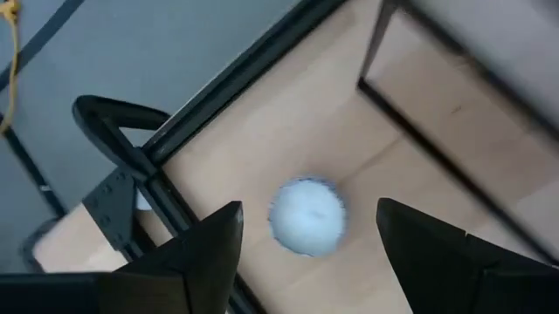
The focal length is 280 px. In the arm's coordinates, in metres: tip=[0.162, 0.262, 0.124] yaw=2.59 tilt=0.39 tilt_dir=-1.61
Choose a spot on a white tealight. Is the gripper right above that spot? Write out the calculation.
White tealight: pixel (306, 216)
Spot straight below the gripper: (323, 184)
Gap right in the image: about -0.012 m
Gap up in the image: about -0.024 m
Image right, in the arm's axes = (cos(yaw), sin(yaw)) = (cos(2.59), sin(2.59)) = (-0.852, 0.524)
Image up, in the arm's axes = (-sin(yaw), cos(yaw)) = (-0.524, -0.852)
Move = gap right * image right + gap up * image up = -0.012 * (-0.852, 0.524) + (-0.024) * (-0.524, -0.852) = (0.023, 0.014) m
New position = tip + move = (0.162, 0.262) + (0.023, 0.014) = (0.185, 0.276) m
Length of the move = sqrt(0.023^2 + 0.014^2) = 0.027 m
Lined up (within 0.02 m)? 0.027 >= 0.02, so no
